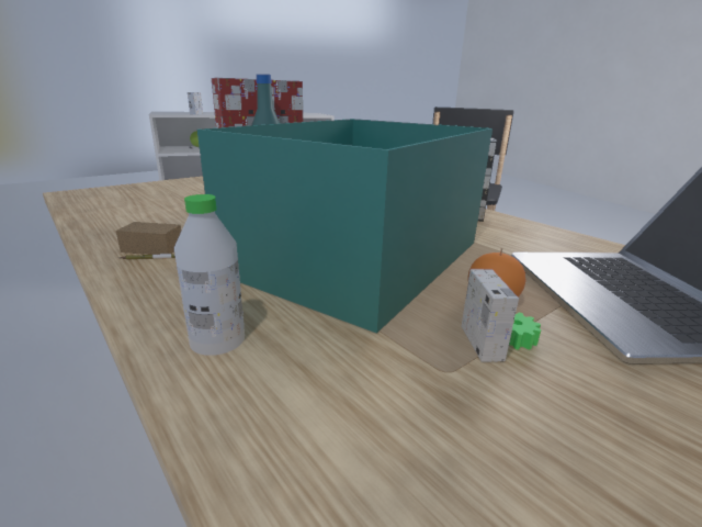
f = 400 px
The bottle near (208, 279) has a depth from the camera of 40.9cm.
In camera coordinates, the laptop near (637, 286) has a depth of 61.0cm.
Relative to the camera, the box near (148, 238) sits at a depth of 69.2cm.
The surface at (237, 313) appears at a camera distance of 44.8cm.
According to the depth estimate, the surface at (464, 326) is 49.9cm from the camera.
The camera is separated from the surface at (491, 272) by 47.1cm.
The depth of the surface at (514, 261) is 54.2cm.
